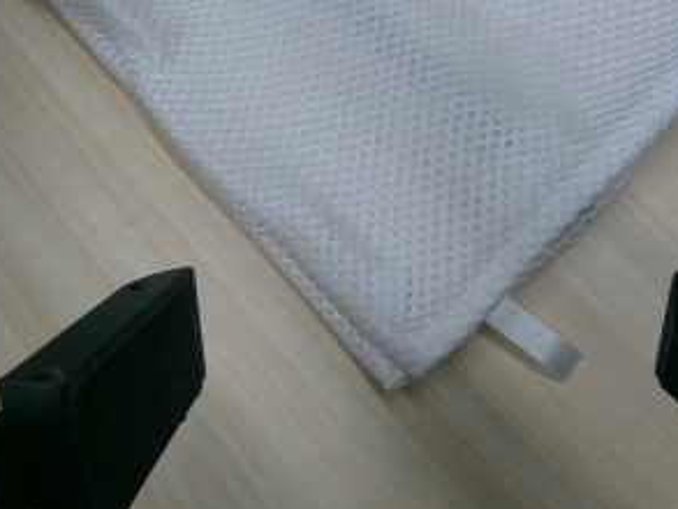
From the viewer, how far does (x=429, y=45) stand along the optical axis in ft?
0.581

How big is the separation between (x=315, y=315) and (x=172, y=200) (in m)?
0.066

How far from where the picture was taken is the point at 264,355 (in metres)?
0.165

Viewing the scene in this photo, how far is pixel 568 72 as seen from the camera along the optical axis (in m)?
0.165

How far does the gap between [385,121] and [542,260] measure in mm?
70

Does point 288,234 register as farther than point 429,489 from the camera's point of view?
Yes

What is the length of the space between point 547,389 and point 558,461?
0.068 ft

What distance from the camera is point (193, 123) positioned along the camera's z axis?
0.598 feet

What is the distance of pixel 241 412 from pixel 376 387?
43mm

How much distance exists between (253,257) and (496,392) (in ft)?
0.294

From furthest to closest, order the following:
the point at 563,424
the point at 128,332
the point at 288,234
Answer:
1. the point at 288,234
2. the point at 563,424
3. the point at 128,332

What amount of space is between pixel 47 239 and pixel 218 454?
9.7cm

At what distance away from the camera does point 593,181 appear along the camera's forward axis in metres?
0.155

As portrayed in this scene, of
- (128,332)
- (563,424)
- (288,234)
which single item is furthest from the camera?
(288,234)

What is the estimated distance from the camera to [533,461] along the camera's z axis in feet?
0.473

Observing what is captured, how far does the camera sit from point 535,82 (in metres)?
0.167

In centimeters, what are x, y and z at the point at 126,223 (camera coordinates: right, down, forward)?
(-7.4, -1.1, 18.3)

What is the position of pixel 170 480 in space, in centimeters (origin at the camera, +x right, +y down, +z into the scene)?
(-5.2, 7.1, 16.1)

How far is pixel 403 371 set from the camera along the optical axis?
0.509 ft

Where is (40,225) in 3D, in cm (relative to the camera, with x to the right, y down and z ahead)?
(-10.5, -1.0, 18.8)

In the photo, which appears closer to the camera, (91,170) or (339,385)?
(339,385)

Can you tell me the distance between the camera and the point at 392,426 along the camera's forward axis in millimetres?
153
